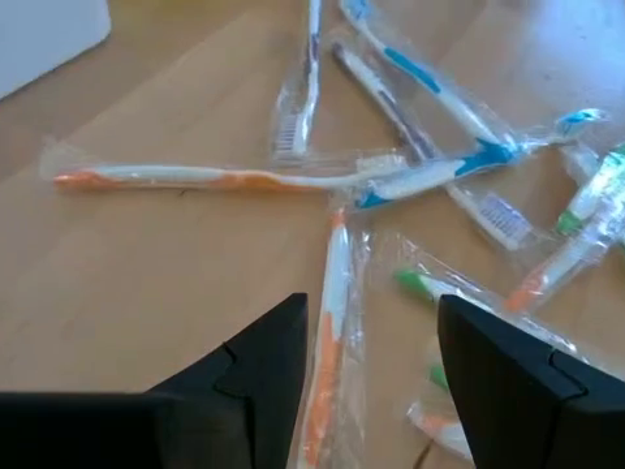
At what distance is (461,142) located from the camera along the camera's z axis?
0.847ft

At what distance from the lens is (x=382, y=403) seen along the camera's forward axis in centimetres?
17.5

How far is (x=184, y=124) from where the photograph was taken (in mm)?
247

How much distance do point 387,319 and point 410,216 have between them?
6.1 cm

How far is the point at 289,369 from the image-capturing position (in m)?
0.08

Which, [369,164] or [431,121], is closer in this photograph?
[369,164]

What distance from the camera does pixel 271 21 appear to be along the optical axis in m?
0.31

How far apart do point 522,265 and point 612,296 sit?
0.05 meters

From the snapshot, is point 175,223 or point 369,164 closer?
point 175,223

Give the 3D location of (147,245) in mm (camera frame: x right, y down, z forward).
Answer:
(-79, 5, 206)

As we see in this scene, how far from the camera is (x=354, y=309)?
195 mm

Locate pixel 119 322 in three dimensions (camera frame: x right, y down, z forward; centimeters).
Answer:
(-8.3, 3.8, 18.5)

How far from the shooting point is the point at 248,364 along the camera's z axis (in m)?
0.07

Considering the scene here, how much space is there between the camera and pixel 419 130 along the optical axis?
10.20 inches

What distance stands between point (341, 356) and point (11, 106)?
22.8cm

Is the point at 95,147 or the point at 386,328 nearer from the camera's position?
the point at 386,328

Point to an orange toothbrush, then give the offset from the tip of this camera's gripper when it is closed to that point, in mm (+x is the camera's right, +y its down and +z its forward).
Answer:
(332, 282), offset (-6, 2, 88)

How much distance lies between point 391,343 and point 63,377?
0.14 metres
